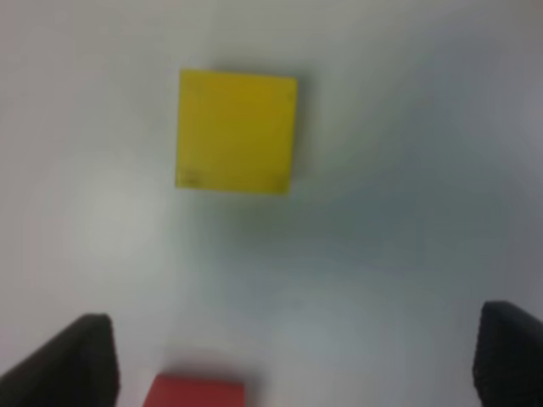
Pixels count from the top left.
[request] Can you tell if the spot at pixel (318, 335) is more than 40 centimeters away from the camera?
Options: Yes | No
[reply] No
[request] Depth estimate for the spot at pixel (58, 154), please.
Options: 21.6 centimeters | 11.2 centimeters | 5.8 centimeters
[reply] 21.6 centimeters
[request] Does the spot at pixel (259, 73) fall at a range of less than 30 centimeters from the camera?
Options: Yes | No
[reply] Yes
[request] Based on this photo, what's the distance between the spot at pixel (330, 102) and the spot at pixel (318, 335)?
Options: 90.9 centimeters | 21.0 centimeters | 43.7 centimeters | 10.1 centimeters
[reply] 10.1 centimeters
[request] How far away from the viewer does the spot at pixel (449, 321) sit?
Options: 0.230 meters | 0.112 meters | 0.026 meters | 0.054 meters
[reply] 0.230 meters
